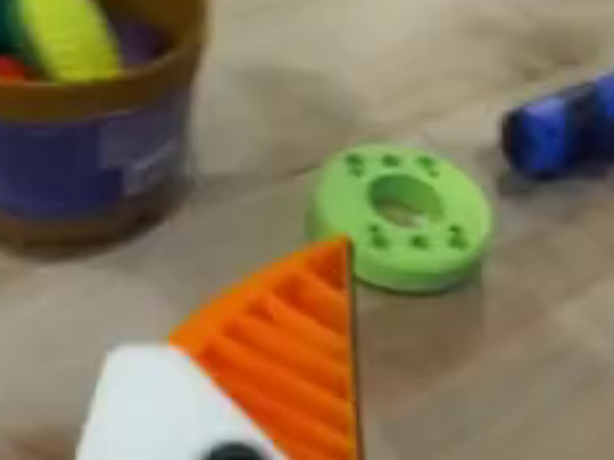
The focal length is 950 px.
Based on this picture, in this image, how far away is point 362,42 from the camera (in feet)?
1.928

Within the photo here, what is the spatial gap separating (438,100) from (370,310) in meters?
0.177

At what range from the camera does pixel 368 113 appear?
0.537 meters

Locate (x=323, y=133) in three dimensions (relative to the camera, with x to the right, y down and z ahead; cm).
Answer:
(1.0, -5.2, 51.6)

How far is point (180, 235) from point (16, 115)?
11.0 cm

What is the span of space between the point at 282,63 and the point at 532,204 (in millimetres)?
168

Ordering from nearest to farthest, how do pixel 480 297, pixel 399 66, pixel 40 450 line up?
1. pixel 40 450
2. pixel 480 297
3. pixel 399 66

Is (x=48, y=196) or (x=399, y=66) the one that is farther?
(x=399, y=66)

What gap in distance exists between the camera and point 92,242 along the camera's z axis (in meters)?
0.431

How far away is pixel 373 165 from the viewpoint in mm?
470

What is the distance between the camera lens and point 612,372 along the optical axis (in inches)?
16.79

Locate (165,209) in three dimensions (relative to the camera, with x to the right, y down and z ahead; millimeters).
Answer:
(-67, -10, 455)

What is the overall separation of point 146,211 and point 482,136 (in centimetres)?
20.7

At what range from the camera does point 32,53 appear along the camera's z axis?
397 millimetres

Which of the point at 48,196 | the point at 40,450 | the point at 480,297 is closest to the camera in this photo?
the point at 40,450

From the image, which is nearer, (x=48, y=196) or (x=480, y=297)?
(x=48, y=196)

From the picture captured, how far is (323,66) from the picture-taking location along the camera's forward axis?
0.562 meters

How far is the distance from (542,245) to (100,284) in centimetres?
22.0

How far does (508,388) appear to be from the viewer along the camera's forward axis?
1.348 feet

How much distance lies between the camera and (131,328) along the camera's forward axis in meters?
0.401

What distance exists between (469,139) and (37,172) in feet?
0.833

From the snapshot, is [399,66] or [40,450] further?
[399,66]

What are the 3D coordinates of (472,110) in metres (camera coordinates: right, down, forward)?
(0.098, -0.071, 0.556)
